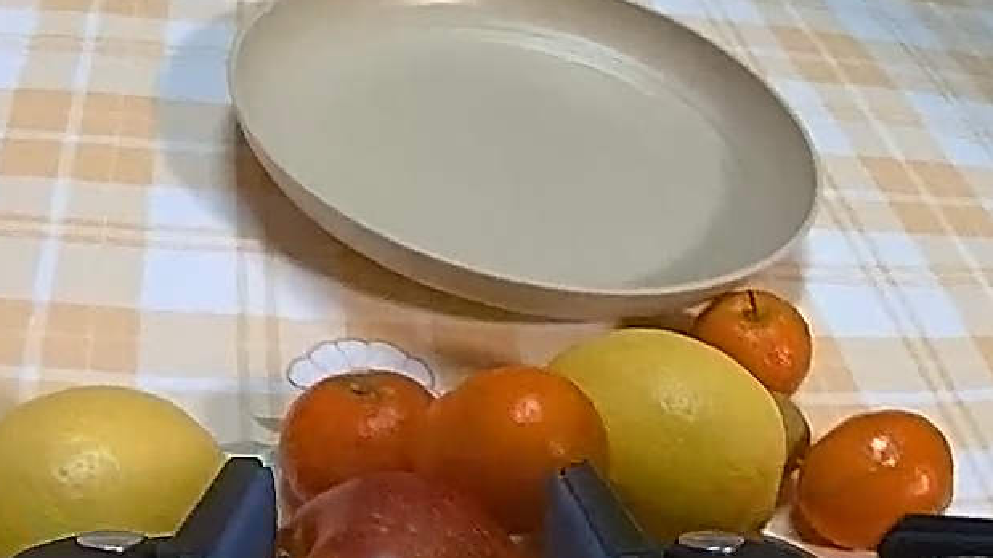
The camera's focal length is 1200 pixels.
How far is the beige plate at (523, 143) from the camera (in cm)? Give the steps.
Physical size ≈ 19.1 cm
Opposite edges: (232, 64), (808, 217)
Size in the image = √((808 - 232)² + (217 - 64)²) = 596 px
Depth = focal length × physical size / size in the image = 1200 × 19.1 / 596 = 38.5 cm
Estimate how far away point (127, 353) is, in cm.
30.7
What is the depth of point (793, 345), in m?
0.317
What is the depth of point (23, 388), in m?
0.290
